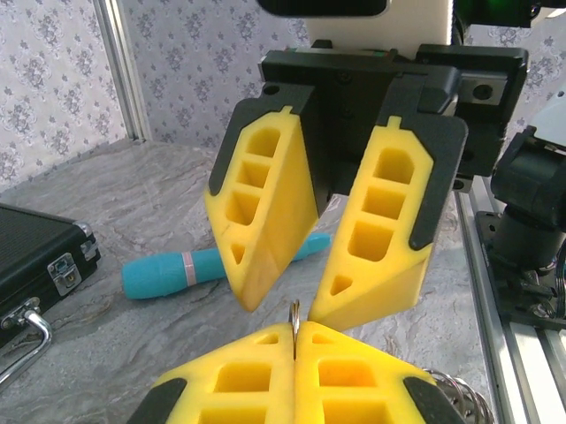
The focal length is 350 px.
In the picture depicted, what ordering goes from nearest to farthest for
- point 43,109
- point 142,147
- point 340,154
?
point 340,154, point 43,109, point 142,147

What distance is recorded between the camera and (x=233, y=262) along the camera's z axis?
0.349 feet

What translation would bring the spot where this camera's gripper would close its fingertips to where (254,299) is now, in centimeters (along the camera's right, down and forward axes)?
(-1.2, -0.7, 2.0)

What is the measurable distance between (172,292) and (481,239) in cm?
38.4

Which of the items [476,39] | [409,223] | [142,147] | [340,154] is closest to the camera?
[409,223]

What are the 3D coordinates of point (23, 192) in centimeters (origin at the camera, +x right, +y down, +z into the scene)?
(-44.4, -3.4, 57.7)

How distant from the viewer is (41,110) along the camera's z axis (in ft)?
2.080

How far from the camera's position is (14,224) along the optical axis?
1.237 feet

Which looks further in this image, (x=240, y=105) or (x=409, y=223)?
(x=240, y=105)

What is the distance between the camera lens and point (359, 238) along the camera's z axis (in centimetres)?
10.1

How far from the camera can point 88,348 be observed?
317 millimetres

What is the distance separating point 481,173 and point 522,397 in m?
0.245

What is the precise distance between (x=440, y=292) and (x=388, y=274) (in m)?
0.322

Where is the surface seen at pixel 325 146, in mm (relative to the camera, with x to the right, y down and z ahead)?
(16, -28, 147)

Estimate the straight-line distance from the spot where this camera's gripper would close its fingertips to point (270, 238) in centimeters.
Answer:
3.5

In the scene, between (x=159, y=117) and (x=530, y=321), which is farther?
(x=159, y=117)

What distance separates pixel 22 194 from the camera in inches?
22.48

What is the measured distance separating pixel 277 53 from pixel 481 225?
17.18 inches

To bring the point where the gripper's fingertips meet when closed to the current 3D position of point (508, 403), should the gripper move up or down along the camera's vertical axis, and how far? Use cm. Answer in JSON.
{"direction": "down", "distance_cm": 11.6}

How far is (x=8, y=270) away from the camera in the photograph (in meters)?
0.314

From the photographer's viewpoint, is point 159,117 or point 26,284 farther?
point 159,117

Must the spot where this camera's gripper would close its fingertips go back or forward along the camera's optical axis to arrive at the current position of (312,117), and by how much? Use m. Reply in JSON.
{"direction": "forward", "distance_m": 0.034}

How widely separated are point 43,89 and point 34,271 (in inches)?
18.39

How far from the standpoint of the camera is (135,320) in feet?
1.131

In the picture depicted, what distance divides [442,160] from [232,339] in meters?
0.282

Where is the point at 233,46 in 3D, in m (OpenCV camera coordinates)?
(-0.110, -0.336, 0.697)

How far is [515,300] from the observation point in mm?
350
